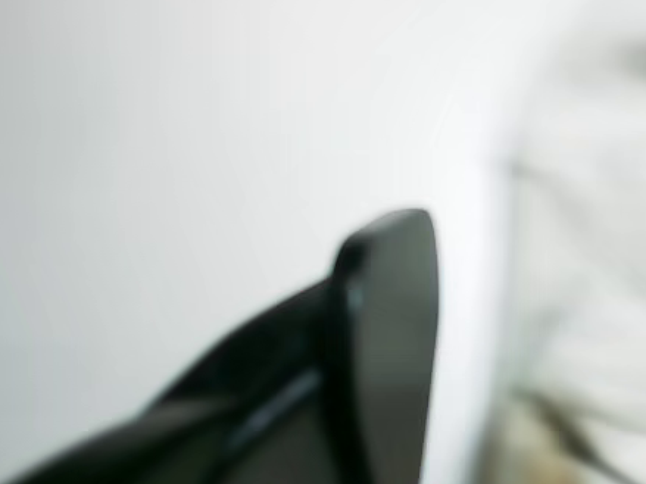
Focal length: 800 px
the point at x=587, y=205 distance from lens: 20.2 centimeters
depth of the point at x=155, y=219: 21.3 centimeters
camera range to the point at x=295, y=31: 22.7 centimeters
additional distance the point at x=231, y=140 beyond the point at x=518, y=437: 3.5 centimeters
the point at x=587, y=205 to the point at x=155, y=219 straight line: 10.6 centimeters
